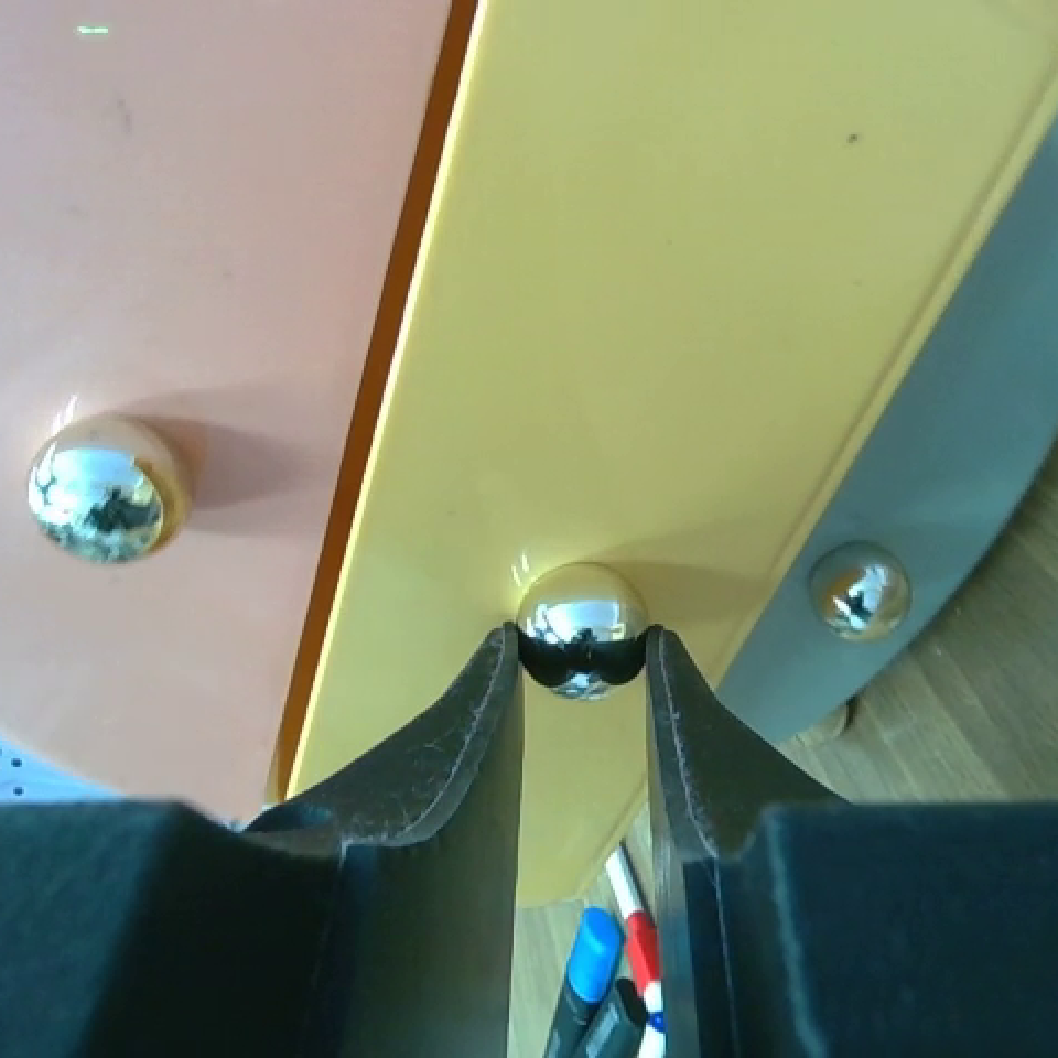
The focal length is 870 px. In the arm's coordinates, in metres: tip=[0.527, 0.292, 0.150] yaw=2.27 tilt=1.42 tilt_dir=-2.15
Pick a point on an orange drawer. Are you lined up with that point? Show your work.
Orange drawer: at (157, 199)
Going straight down, the gripper lands at: (590, 648)
Offset right in the picture ≈ 0.019 m, after correcting for the viewing angle (in raw pixels, the point is left of the landing spot)
Offset up in the picture ≈ 0.052 m
Picture right, in the arm's axes = (cos(yaw), sin(yaw)) = (cos(2.27), sin(2.27)) = (-0.644, 0.765)
Picture up, in the arm's axes = (-sin(yaw), cos(yaw)) = (-0.765, -0.644)
Move = offset right × picture right + offset up × picture up = 0.019 × (-0.644, 0.765) + 0.052 × (-0.765, -0.644) = (-0.052, -0.019) m
Goal = tip + move = (0.527, 0.292) + (-0.052, -0.019) = (0.475, 0.273) m
Length of the move = √((-0.052)² + (-0.019)²) = 0.055 m
Lined up (within 0.02 m)? 0.055 ≥ 0.02, so no
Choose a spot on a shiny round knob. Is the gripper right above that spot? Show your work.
Shiny round knob: at (583, 600)
Going straight down, the gripper lands at: (590, 648)
Offset right in the picture ≈ 0.017 m
Offset up in the picture ≈ 0.003 m
Picture right, in the arm's axes = (cos(yaw), sin(yaw)) = (cos(2.27), sin(2.27)) = (-0.644, 0.765)
Picture up, in the arm's axes = (-sin(yaw), cos(yaw)) = (-0.765, -0.644)
Move = offset right × picture right + offset up × picture up = 0.017 × (-0.644, 0.765) + 0.003 × (-0.765, -0.644) = (-0.013, 0.011) m
Goal = tip + move = (0.527, 0.292) + (-0.013, 0.011) = (0.514, 0.303) m
Length of the move = √((-0.013)² + 0.011²) = 0.017 m
Lined up (within 0.02 m)? 0.017 < 0.02, so yes
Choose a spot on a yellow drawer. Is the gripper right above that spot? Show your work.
Yellow drawer: at (752, 287)
Going straight down, the gripper lands at: (590, 648)
Offset right in the picture ≈ 0.056 m
Offset up in the picture ≈ 0.037 m
Picture right, in the arm's axes = (cos(yaw), sin(yaw)) = (cos(2.27), sin(2.27)) = (-0.644, 0.765)
Picture up, in the arm's axes = (-sin(yaw), cos(yaw)) = (-0.765, -0.644)
Move = offset right × picture right + offset up × picture up = 0.056 × (-0.644, 0.765) + 0.037 × (-0.765, -0.644) = (-0.064, 0.019) m
Goal = tip + move = (0.527, 0.292) + (-0.064, 0.019) = (0.463, 0.311) m
Length of the move = √((-0.064)² + 0.019²) = 0.067 m
Lined up (within 0.02 m)? 0.067 ≥ 0.02, so no
